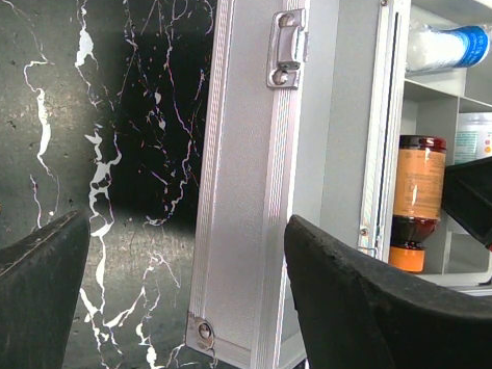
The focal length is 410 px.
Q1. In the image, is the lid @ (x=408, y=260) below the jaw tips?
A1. yes

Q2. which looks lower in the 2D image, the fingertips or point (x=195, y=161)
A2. the fingertips

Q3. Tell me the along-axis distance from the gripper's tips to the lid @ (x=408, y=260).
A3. 5.9 centimeters

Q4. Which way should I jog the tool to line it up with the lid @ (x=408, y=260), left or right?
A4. right

